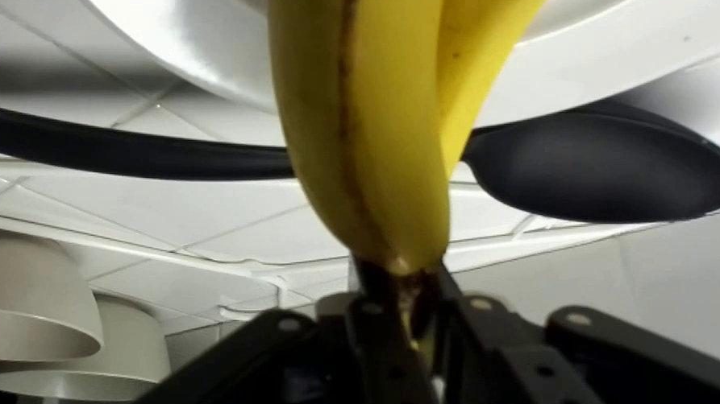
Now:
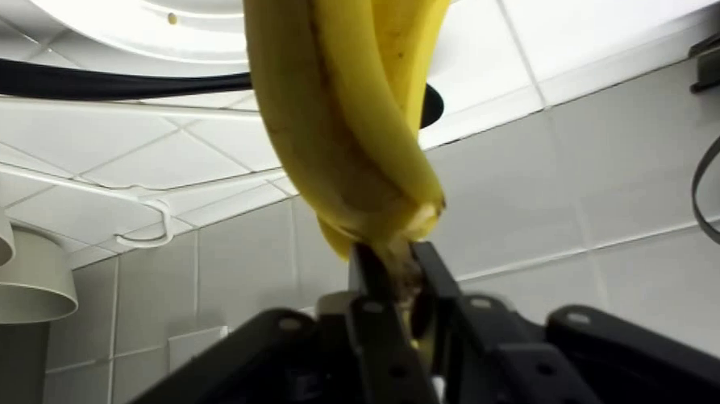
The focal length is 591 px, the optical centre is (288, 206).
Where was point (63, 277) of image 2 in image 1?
[154, 351]
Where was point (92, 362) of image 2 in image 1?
out of view
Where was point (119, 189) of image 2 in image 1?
[230, 263]
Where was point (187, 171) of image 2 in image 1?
[316, 246]
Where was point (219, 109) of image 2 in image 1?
hidden
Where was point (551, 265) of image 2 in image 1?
out of view
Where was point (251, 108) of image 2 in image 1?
hidden
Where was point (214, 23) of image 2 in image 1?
hidden
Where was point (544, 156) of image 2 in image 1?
out of view
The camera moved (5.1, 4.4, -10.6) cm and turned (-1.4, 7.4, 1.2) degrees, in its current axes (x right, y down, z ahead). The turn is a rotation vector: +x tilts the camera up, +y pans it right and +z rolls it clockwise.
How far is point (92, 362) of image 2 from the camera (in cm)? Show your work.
Match in image 1: out of view, so can't triangulate
Depth ≈ 62.0 cm
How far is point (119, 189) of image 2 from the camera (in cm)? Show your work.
Match in image 1: (230, 263)
Lens distortion: small
With the camera's turn undone = (230, 263) rotated by (1.4, -7.4, -1.2) degrees = (153, 252)
Parallax in y = 252 - 189 = 63 px
Pixels from centre = 252 - 206 = 46 px
Depth = (focal length * move down - pixels from centre * move ahead) / parallax = (591 * 4.4 - 46 * (-10.6)) / 63 = (2600.4 - (-487.6)) / 63 = 3088 / 63 = 49.0 cm
